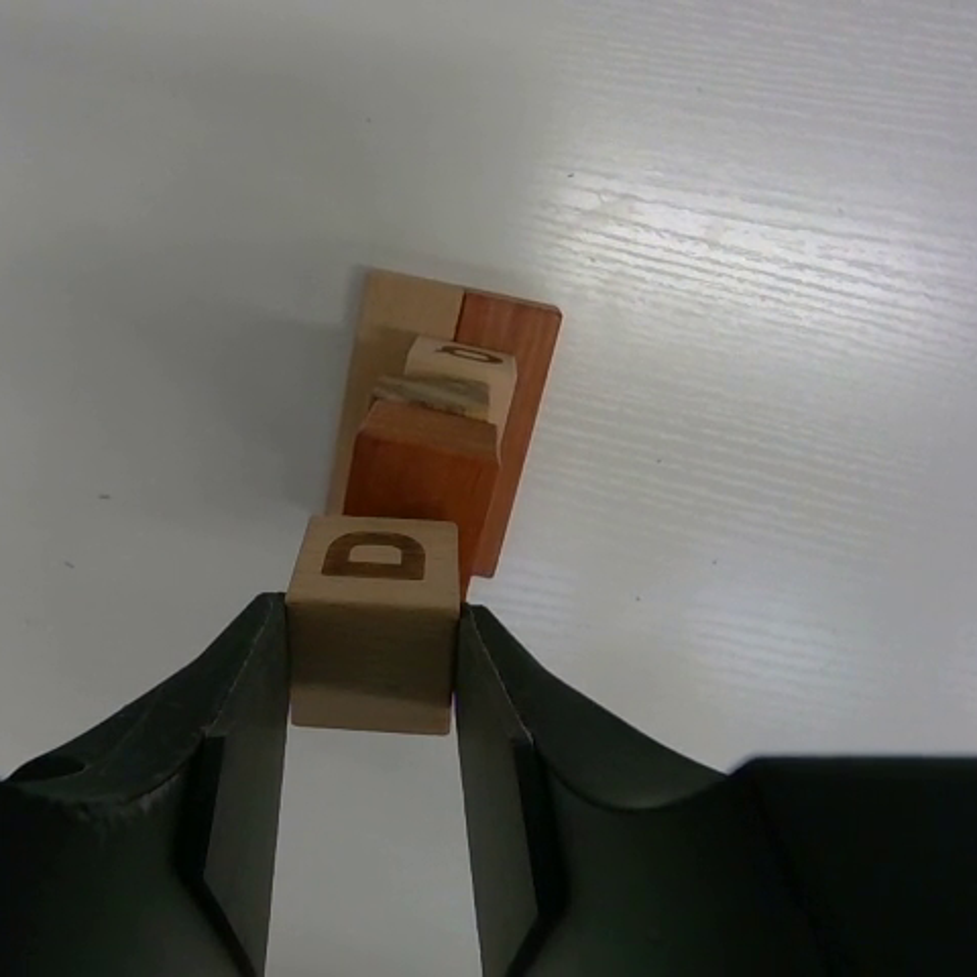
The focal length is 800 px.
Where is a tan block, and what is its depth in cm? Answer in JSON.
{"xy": [375, 581], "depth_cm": 13.9}
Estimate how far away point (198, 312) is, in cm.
26.3
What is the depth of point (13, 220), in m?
0.260
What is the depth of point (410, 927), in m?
0.344
